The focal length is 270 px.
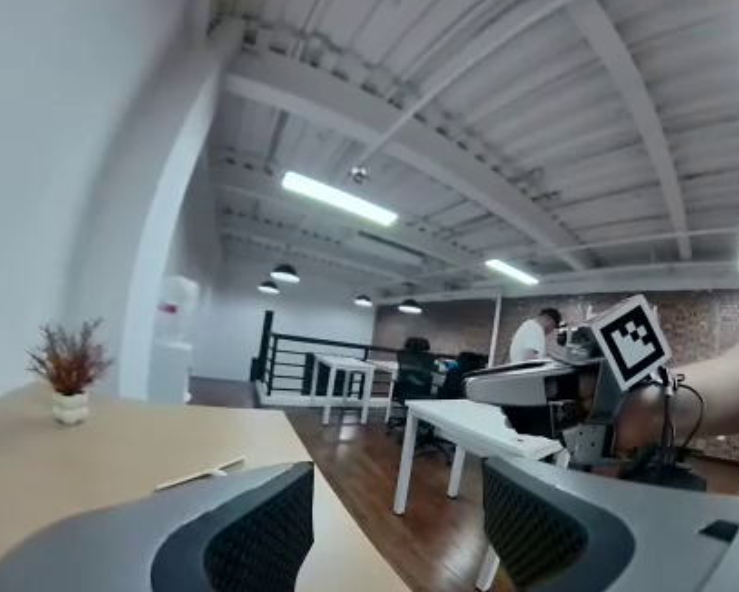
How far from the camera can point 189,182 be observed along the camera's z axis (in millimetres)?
2455

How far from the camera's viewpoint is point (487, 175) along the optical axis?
251.2 centimetres

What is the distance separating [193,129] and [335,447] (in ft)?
9.058

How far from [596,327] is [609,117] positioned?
247.0 centimetres

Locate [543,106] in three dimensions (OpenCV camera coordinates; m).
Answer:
(1.254, -1.476, 1.635)

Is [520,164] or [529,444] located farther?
[520,164]

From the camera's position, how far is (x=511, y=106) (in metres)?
1.746

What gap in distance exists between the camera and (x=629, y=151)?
1.651m

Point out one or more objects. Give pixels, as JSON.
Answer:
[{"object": "squeegee", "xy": [197, 476]}]

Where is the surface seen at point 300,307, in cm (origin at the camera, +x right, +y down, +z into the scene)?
(-143.4, 23.1, 566.2)

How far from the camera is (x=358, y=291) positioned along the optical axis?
6.215 meters

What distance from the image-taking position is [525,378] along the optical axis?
206 millimetres

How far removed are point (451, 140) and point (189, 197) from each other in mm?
2643

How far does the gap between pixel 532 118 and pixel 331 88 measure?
1550 millimetres

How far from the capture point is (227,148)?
2904 mm

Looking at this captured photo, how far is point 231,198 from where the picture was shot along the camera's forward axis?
433.4cm

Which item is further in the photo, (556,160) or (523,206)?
(523,206)

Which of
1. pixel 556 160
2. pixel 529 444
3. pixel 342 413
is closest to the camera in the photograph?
pixel 529 444
